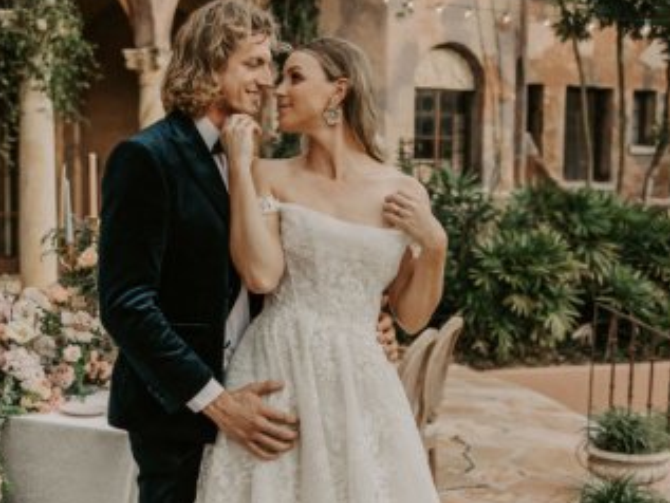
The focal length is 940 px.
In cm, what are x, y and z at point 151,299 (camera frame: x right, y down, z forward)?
(-41, 11, 207)

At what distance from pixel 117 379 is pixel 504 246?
7539 millimetres

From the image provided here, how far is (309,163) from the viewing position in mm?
2460

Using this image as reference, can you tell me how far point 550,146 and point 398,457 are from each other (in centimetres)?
1565

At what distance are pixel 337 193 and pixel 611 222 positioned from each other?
8.66 meters

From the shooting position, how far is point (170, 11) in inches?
426

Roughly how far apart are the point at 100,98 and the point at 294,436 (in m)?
12.8

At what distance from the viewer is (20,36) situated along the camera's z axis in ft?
25.8

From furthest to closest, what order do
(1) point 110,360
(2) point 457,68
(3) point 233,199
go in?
(2) point 457,68, (1) point 110,360, (3) point 233,199

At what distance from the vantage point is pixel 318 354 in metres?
2.31

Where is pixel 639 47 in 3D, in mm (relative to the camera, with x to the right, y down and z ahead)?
(5589, -3782, 18290)

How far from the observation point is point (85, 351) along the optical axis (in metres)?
3.50

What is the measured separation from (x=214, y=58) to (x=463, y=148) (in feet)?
44.5

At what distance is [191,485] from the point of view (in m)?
2.30

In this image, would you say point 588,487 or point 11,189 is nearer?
point 588,487

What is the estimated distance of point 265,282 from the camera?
2261 millimetres

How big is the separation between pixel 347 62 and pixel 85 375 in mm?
1739

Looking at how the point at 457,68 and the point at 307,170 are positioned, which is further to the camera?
the point at 457,68

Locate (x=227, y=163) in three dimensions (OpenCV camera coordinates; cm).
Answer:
(-25, -21, 220)

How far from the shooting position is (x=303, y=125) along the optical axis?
2340mm

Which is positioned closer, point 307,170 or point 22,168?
point 307,170

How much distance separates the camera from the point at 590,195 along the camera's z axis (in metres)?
10.6

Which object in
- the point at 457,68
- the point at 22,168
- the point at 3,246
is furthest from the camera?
the point at 457,68
